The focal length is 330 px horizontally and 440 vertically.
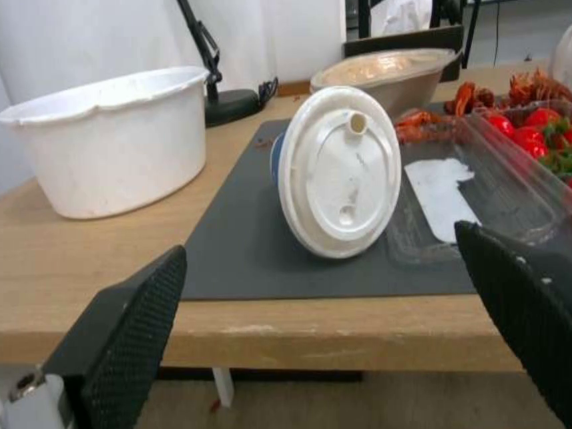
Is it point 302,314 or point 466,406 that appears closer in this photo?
point 302,314

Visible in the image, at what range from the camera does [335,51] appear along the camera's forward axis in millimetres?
725

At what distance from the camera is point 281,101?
0.71 meters

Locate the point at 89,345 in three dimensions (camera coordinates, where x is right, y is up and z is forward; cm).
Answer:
(-4.4, -2.2, 7.3)

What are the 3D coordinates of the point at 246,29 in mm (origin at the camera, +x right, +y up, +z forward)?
(-91, 326, 761)

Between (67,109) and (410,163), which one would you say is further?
(67,109)

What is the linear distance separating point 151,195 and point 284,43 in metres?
0.48

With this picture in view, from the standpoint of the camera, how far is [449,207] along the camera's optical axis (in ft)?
0.86

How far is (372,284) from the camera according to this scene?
221 mm

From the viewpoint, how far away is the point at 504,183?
0.26 metres

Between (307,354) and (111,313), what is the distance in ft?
0.48

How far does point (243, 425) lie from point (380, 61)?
914mm

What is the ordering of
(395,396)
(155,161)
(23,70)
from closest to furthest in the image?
(155,161) → (23,70) → (395,396)

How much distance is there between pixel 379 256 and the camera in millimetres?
240

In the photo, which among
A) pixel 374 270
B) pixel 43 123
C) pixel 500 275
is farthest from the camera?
pixel 43 123

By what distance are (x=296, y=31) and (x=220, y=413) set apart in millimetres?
910

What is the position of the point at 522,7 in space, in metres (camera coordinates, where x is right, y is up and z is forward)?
(1.767, 1.161, 2.366)

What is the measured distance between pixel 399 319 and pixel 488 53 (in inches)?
111.84

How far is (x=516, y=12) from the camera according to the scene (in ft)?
7.83

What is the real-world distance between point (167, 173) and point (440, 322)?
1.006ft

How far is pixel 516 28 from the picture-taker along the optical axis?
95.25 inches

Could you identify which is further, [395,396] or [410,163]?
[395,396]

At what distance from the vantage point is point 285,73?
757 mm
